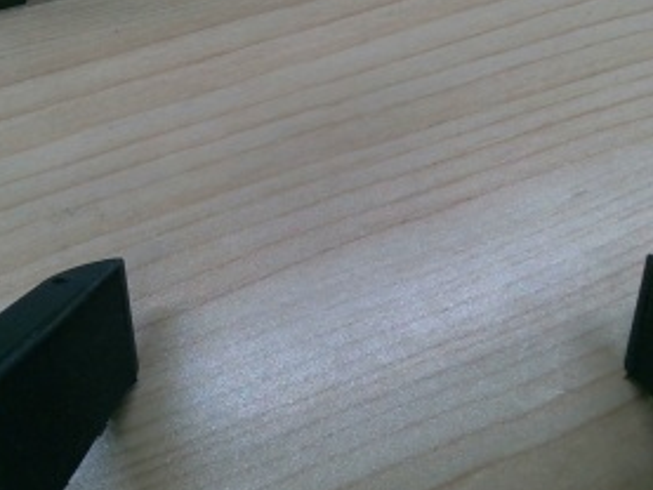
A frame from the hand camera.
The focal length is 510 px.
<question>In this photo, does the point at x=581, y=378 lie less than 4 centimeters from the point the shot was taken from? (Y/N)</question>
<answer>N</answer>
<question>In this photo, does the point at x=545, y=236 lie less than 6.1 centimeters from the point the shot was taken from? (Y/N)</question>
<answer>N</answer>
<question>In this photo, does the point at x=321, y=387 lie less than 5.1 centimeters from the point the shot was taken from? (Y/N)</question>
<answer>N</answer>
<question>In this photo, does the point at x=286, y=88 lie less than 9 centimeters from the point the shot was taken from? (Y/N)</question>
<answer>N</answer>
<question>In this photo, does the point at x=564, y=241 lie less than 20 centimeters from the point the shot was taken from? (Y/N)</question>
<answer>Y</answer>
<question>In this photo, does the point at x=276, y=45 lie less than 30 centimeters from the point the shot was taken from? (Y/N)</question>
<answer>Y</answer>
